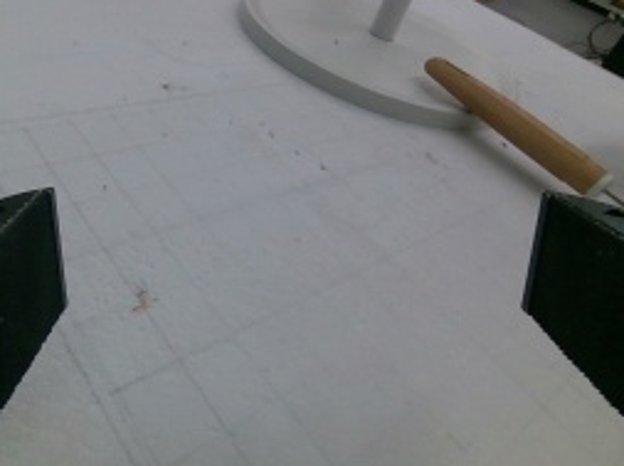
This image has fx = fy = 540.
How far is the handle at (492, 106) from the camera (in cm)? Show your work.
Physical span ≈ 12.7 cm
Opposite edges: (429, 59), (603, 189)
Span in pixels = √((603 − 429)² + (189 − 59)²) = 217 px
Distance = focal length × physical span / span in pixels = 540 × 12.7 / 217 = 31.6 cm
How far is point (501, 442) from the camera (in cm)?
15.5
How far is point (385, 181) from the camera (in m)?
0.256
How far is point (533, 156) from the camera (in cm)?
29.0
